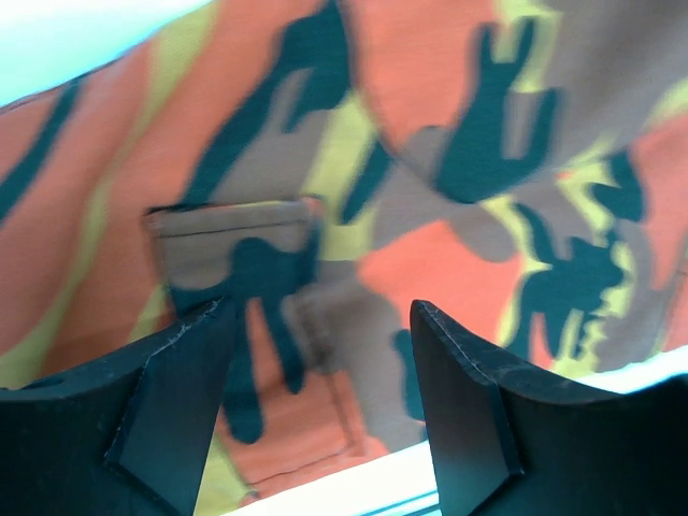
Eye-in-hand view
[request] How much extra depth does pixel (x=634, y=145) have over the trousers located at (x=431, y=162)?
[reply] Roughly 1 in
[request] depth from camera for pixel (x=75, y=191)
[reply] Roughly 5 in
[request] Give the depth of pixel (x=495, y=397) relative to the camera.
[reply] Roughly 3 in
[request] Tell me which of pixel (x=147, y=361) and pixel (x=575, y=281) is more distant from the lens.
[reply] Pixel (x=575, y=281)
[request] What depth does the camera see pixel (x=152, y=276) at?
[reply] Roughly 6 in
[request] Need depth of pixel (x=392, y=186) from the camera.
[reply] Roughly 6 in
